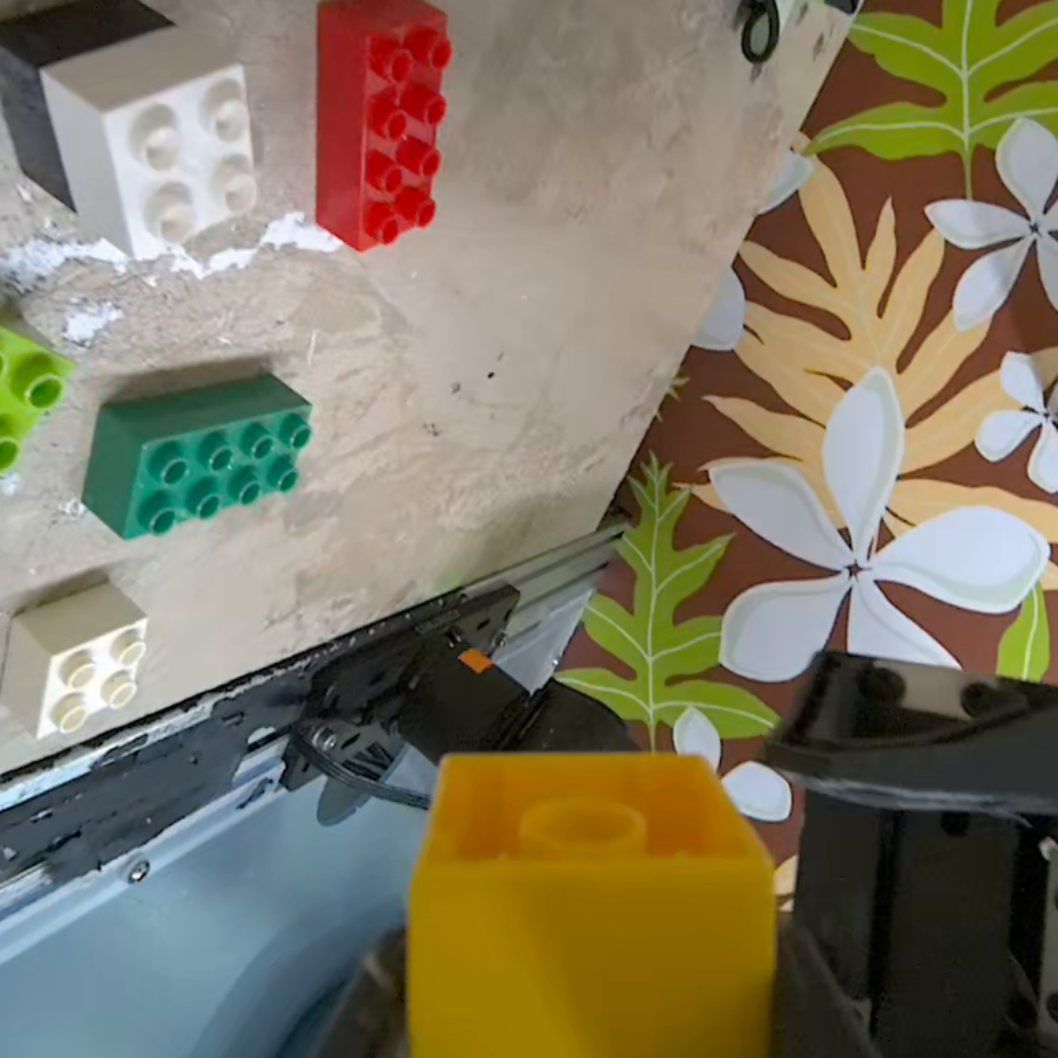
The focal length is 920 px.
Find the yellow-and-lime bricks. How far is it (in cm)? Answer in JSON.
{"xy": [583, 1021], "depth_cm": 8.0}
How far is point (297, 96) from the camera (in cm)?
25.7
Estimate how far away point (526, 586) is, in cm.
66.3
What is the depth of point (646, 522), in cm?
80.8
